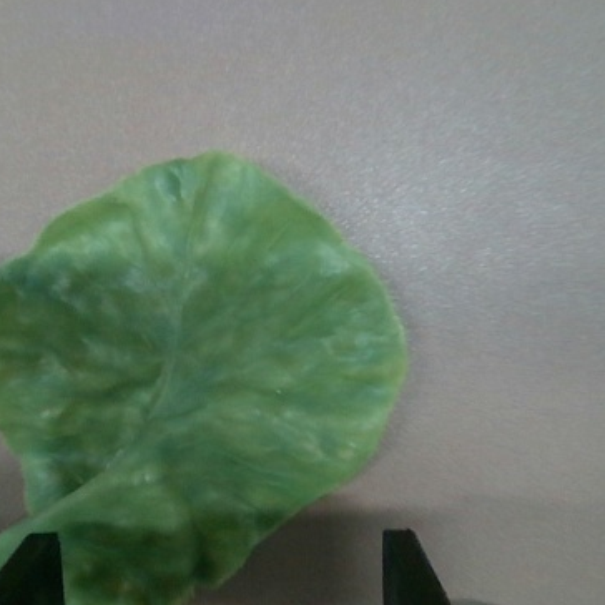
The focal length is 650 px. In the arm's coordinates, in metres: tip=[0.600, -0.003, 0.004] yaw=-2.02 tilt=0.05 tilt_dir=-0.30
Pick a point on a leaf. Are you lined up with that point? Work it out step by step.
Leaf: at (185, 363)
Where the gripper would land: (223, 541)
Gap right in the image ≈ -0.009 m
Gap up in the image ≈ 0.047 m
Image right, in the arm's axes = (cos(yaw), sin(yaw)) = (cos(-2.02), sin(-2.02)) = (-0.434, -0.901)
Image up, in the arm's axes = (-sin(yaw), cos(yaw)) = (0.901, -0.434)
Move = gap right · image right + gap up · image up = -0.009 · (-0.434, -0.901) + 0.047 · (0.901, -0.434) = (0.046, -0.012) m
Goal = tip + move = (0.600, -0.003) + (0.046, -0.012) = (0.646, -0.015) m
Distance to move = √(0.046² + (-0.012)²) = 0.048 m
Lined up (within 0.02 m)? 0.048 ≥ 0.02, so no
